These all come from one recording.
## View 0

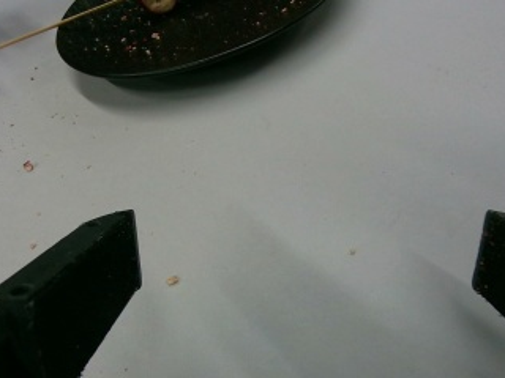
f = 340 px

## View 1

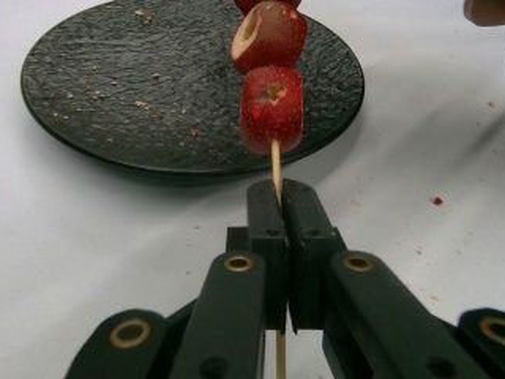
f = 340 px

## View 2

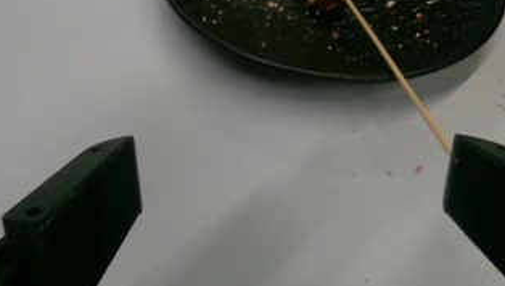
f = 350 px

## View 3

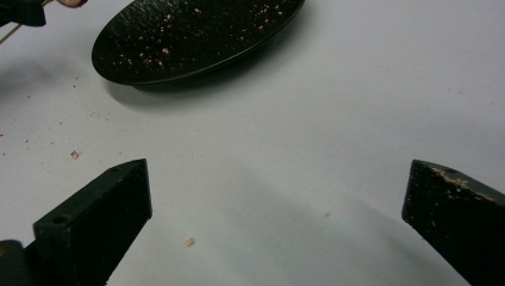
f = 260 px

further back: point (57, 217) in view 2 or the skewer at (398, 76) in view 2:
the skewer at (398, 76) in view 2
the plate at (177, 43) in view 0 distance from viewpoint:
21.9 cm
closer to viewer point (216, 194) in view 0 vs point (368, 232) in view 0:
point (368, 232) in view 0
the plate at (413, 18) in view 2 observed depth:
19.8 cm
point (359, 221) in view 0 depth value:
12.8 cm
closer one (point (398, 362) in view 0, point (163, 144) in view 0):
point (398, 362) in view 0
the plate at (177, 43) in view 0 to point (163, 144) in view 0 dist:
7.7 cm
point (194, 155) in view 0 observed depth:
17.2 cm
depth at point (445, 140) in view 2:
16.0 cm
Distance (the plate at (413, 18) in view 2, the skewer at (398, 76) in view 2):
6.3 cm
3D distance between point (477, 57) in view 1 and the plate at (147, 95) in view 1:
28.3 cm
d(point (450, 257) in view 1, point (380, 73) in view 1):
16.4 cm
